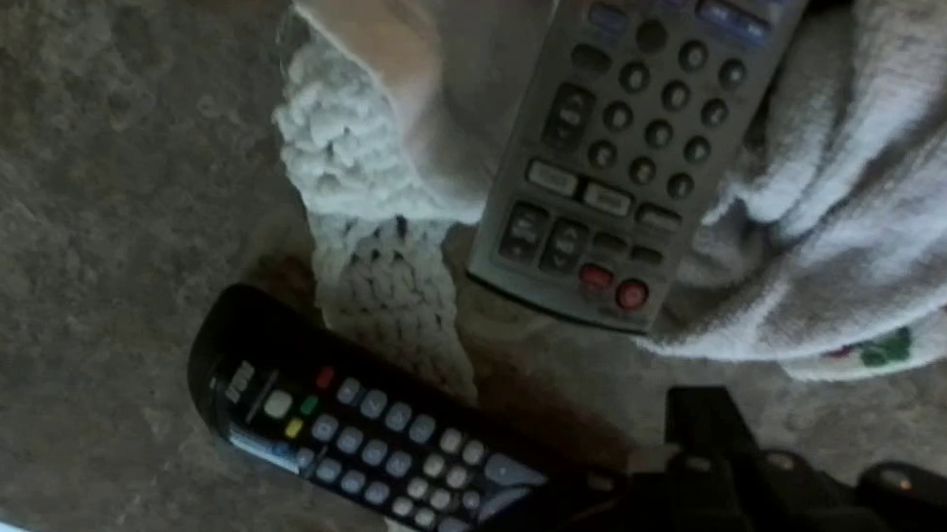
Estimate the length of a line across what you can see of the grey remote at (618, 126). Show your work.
Real size: about 4.6 cm
Endpoints: (529, 85), (723, 175)
Size in the image = sqrt((723 - 529)^2 + (175 - 85)^2) = 214 px
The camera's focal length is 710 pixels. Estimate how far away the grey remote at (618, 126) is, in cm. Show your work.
Depth = focal length * real size / size in the image = 710 * 4.6 / 214 = 15.3 cm
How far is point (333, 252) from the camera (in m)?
0.209
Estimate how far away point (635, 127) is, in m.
0.151
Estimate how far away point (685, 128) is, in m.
0.151
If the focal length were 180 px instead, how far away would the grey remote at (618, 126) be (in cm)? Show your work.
Depth = focal length * real size / size in the image = 180 * 4.6 / 214 = 3.9 cm
